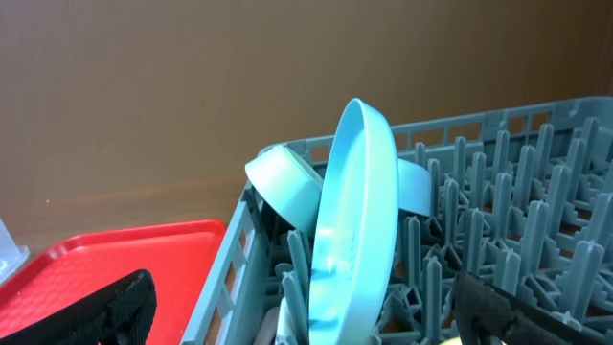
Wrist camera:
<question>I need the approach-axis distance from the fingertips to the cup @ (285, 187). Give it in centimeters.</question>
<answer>approximately 21.3 centimeters</answer>
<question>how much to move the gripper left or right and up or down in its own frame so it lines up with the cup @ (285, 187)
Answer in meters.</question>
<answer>left by 0.020 meters / down by 0.077 meters</answer>
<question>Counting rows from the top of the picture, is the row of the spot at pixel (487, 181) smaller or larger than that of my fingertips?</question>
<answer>smaller</answer>
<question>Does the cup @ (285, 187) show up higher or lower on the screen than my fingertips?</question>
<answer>higher</answer>
